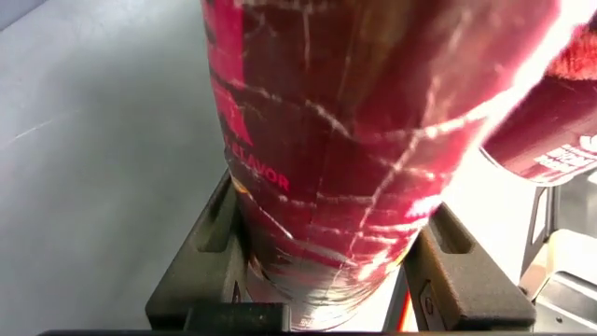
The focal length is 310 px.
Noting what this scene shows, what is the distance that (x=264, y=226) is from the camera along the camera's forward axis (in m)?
0.073

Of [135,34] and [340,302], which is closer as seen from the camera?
[340,302]

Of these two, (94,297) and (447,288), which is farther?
(94,297)

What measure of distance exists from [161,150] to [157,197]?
28mm

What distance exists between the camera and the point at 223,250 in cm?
7.9

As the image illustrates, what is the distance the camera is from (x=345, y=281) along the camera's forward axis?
0.278ft

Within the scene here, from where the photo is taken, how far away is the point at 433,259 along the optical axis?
79mm

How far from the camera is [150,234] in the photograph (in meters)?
0.150

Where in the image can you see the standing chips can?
[345, 121]

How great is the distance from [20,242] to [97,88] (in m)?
0.092

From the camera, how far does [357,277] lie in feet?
0.272

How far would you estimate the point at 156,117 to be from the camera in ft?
0.594

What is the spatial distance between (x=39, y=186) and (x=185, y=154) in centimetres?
7.0

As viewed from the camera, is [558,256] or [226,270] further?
[558,256]

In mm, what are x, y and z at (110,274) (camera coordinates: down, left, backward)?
(45, 86, -140)

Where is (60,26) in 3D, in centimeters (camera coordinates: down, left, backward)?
(-9.0, 14.4, -18.5)

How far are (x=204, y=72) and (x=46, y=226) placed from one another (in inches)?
4.78

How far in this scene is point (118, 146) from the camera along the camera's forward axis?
169 mm
